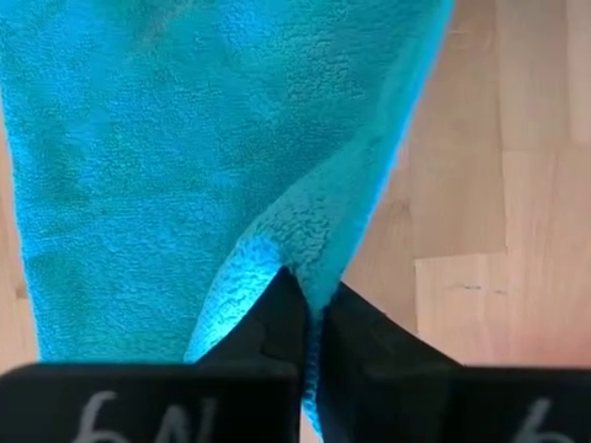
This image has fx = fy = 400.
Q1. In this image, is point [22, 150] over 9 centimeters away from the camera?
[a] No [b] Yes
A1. b

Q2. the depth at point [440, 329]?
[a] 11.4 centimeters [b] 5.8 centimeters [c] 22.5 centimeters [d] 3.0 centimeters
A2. c

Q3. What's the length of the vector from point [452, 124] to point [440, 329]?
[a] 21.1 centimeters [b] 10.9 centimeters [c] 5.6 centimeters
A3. b

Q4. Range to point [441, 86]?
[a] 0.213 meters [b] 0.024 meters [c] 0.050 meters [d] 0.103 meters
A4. a

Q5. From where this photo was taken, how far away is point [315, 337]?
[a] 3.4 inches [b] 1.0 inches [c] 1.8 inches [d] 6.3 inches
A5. a

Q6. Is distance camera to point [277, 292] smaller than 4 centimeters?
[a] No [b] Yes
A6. a

